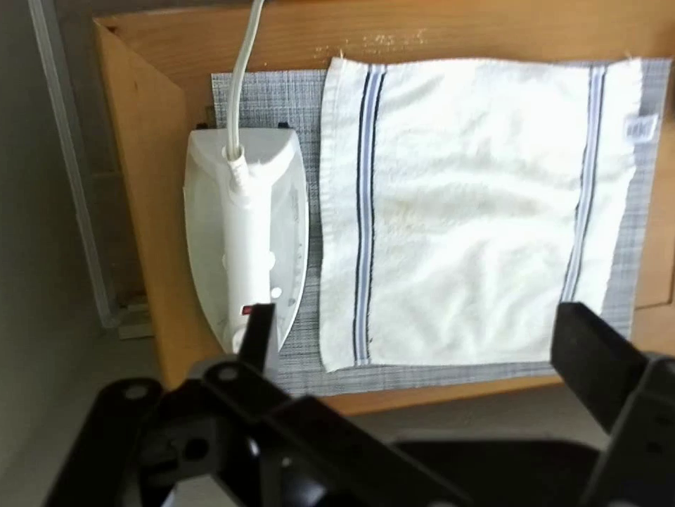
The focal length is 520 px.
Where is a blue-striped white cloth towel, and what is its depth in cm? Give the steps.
Pixel: (477, 163)
Edges: (480, 363), (481, 59)
Size in pixels = √((481 - 480)² + (363 - 59)²) = 304 px
True size ≈ 31.5 cm
Depth = focal length × true size / size in pixels = 520 × 31.5 / 304 = 53.9 cm
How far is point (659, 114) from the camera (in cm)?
51.5
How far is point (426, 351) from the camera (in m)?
0.557
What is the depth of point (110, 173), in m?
1.084
